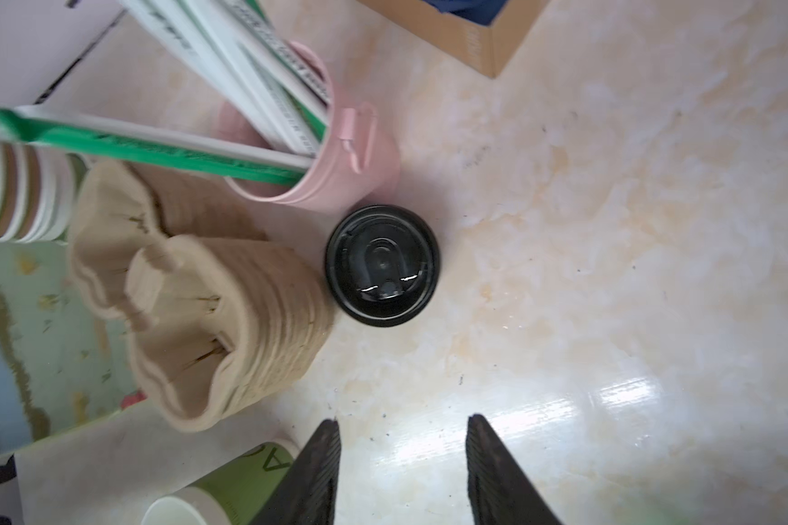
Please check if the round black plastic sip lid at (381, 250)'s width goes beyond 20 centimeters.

no

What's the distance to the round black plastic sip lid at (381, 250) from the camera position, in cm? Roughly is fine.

Its depth is about 26 centimeters.

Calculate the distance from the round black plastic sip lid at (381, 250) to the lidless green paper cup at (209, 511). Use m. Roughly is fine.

Best guess: 0.22 meters.

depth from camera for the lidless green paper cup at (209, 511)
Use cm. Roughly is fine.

Roughly 22 centimeters.

